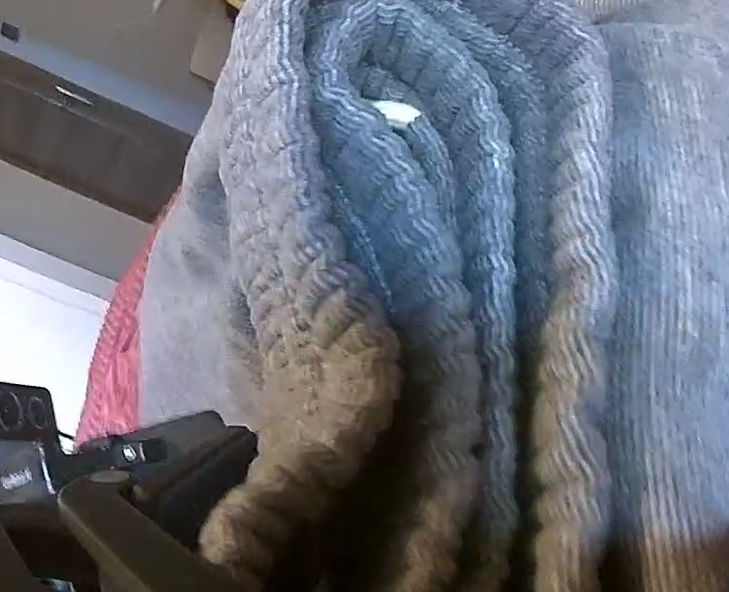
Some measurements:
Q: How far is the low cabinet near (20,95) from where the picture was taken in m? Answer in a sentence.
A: That's 2.76 m.
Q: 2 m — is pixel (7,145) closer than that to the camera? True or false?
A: false
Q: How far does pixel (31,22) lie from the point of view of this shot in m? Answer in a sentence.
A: It's 2.48 m away.
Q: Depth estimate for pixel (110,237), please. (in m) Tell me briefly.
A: Somewhere near 3.22 m.
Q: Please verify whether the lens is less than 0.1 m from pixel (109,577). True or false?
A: true
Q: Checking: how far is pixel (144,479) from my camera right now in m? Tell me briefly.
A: 0.10 m from the camera.
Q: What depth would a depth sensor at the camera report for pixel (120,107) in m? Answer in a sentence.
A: The depth is 2.80 m.
